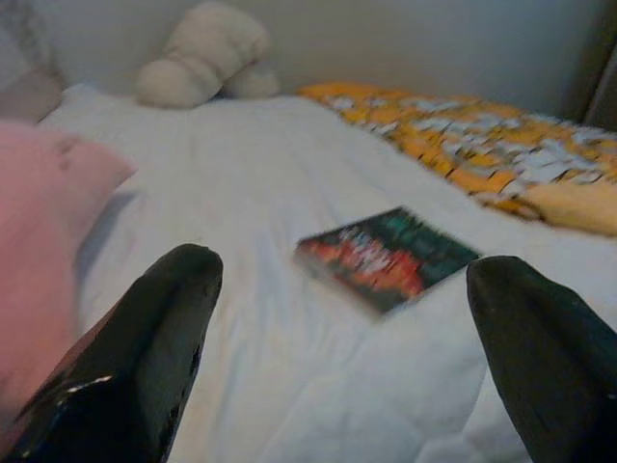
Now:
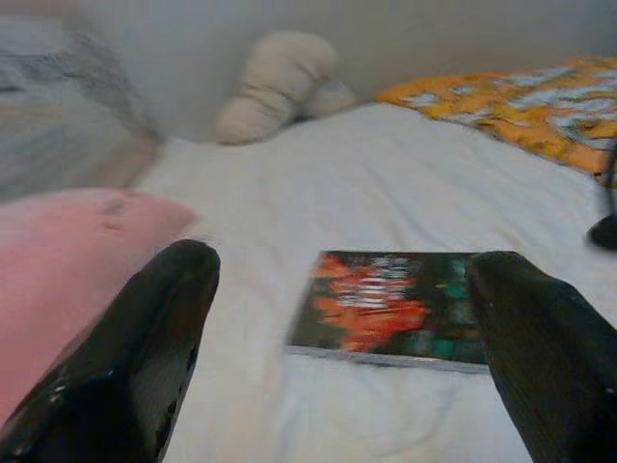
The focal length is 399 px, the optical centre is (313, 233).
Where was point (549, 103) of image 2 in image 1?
[442, 130]
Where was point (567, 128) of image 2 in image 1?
[454, 154]
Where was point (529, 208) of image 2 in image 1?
[423, 212]
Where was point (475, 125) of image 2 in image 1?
[385, 137]
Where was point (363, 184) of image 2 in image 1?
[289, 170]
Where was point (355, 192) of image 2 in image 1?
[281, 176]
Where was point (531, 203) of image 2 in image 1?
[425, 208]
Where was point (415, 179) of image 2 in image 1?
[334, 174]
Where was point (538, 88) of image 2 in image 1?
[434, 115]
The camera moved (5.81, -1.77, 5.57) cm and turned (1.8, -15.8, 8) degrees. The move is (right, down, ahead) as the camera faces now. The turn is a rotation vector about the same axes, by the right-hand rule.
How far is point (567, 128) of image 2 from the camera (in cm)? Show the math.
In image 1: (454, 154)
Lens distortion: small
Without the rotation = (454, 154) rotated by (-1.8, 15.8, -8) degrees = (579, 126)
Shift in x = 579 - 567 = 12 px
Pixels from centre = 579 - 313 = 266 px
Depth = (focal length * move right - pixels from centre * move ahead) / shift = (399 * 5.81 - 266 * 5.57) / 12 = (2318.19 - 1481.62) / 12 = 836.57 / 12 = 69.7 cm
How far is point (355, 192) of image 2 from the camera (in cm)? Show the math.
In image 1: (281, 176)
Lens distortion: small
Without the rotation = (281, 176) rotated by (-1.8, 15.8, -8) degrees = (385, 185)
Shift in x = 385 - 355 = 30 px
Pixels from centre = 385 - 313 = 72 px
Depth = (focal length * move right - pixels from centre * move ahead) / shift = (399 * 5.81 - 72 * 5.57) / 30 = (2318.19 - 401.04) / 30 = 1917.15 / 30 = 63.9 cm
